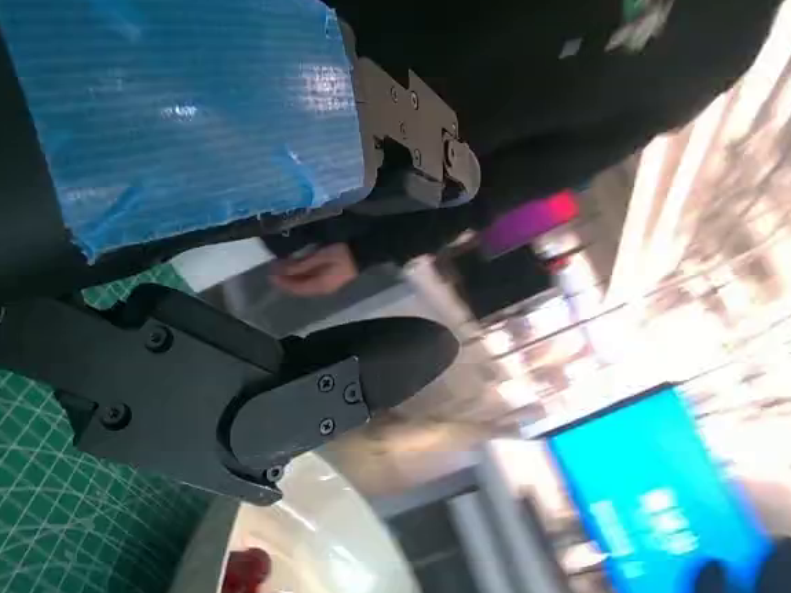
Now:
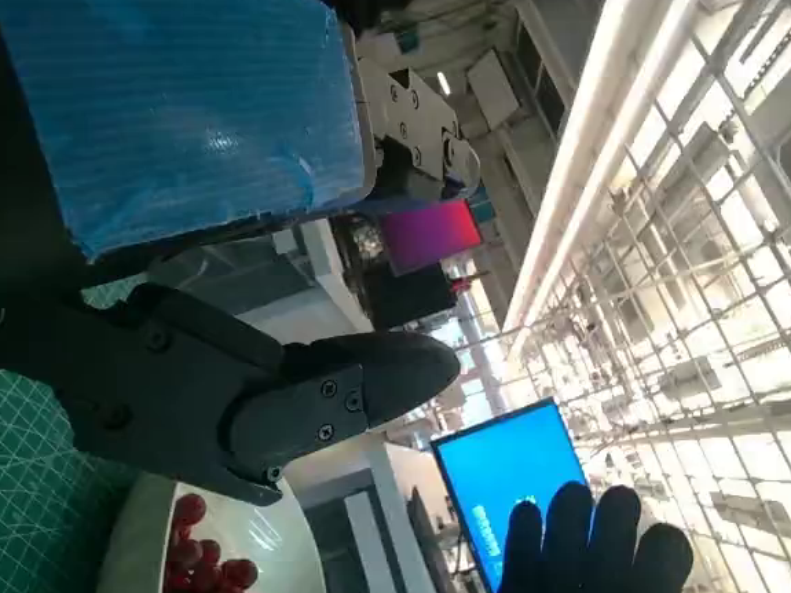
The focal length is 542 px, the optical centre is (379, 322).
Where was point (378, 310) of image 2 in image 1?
[474, 297]
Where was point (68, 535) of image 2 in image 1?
[125, 582]
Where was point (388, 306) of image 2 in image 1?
[482, 292]
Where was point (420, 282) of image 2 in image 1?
[514, 264]
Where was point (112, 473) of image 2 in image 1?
[177, 505]
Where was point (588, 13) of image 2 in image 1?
out of view
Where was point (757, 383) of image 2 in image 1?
out of view
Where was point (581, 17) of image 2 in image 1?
out of view
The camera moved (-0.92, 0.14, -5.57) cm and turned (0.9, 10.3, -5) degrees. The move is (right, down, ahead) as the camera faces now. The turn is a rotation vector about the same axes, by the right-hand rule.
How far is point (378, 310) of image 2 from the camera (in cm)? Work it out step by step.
In image 1: (474, 297)
Lens distortion: small
Corrected for the turn = (474, 297) rotated by (-0.9, -10.3, 5) degrees = (377, 310)
Shift in x = 377 - 378 = -1 px, too small to triangulate
Depth: about 240.8 cm
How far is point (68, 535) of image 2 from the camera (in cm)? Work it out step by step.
In image 1: (125, 582)
Lens distortion: small
Corrected for the turn = (125, 582) rotated by (-0.9, -10.3, 5) degrees = (-35, 593)
Shift in x = -35 - 68 = -103 px
Pixels from centre = -35 - 379 = -414 px
Depth = (focal length * move right - pixels from centre * move ahead) / shift = (542 * (-0.92) - (-414) * (-5.57)) / (-103) = (-498.64 - 2305.98) / (-103) = -2804.62 / (-103) = 27.2 cm
